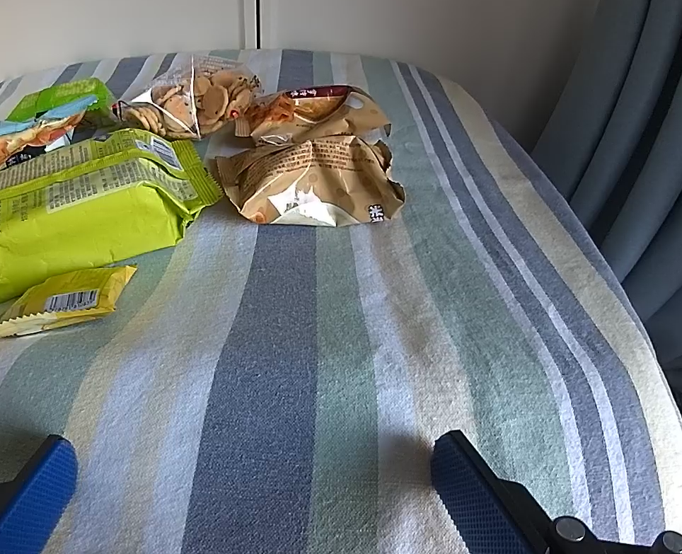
The camera sees pixel column 519, row 437 at a depth of 121 mm.
Between pixel column 530, row 178 and pixel column 385, row 414, the more distant from the lens is pixel column 530, row 178.
Weighing pixel column 146, row 535 against pixel column 251, row 454 for camera distance, the nearer is pixel column 146, row 535.
Pixel column 244, row 153 sits 251 mm from the camera.
The distance between the lens and pixel column 484, row 214 is 249 mm.
The vector from pixel column 530, row 178 to pixel column 385, row 414 has a length of 243 mm.
Pixel column 251, row 454 lies at a distance from pixel column 244, row 153 of about 192 mm.
